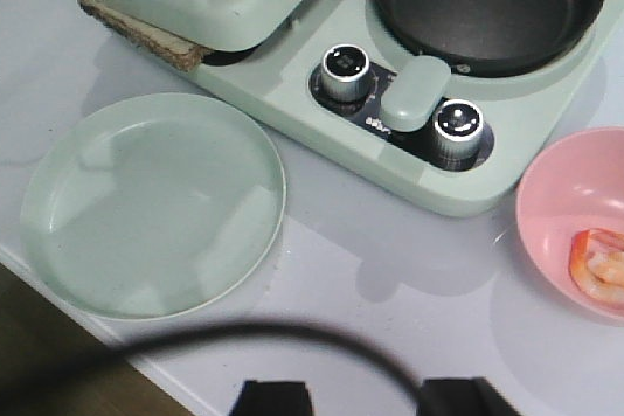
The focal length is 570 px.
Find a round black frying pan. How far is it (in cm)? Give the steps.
Pixel: (485, 37)
Edge pixels: (396, 38), (581, 38)
Size in the image = 581 - 396 = 185 px
True size ~ 12.3 cm
Depth = focal length * true size / size in the image = 570 * 12.3 / 185 = 37.9 cm
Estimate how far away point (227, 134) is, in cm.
44.2
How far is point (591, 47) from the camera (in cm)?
40.7
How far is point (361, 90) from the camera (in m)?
0.382
